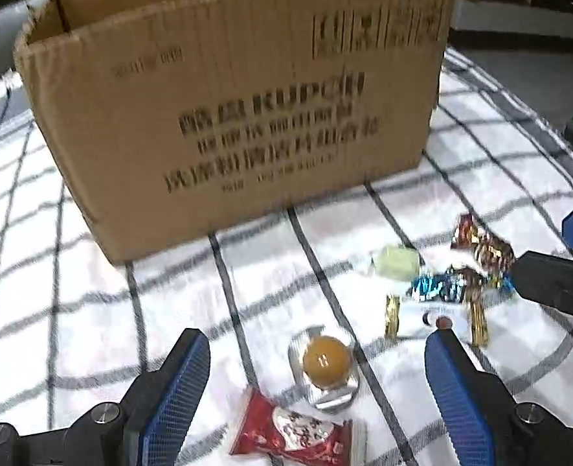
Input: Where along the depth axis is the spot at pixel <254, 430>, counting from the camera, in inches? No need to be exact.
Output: 6 in
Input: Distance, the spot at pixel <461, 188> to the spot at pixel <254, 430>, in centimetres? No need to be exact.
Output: 22 cm
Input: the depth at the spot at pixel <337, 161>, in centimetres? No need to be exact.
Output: 25 cm
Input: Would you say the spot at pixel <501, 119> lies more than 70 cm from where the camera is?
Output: No
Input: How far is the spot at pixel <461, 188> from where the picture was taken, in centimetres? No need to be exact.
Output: 28 cm
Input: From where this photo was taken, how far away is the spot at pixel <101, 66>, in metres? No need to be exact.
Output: 0.15 m
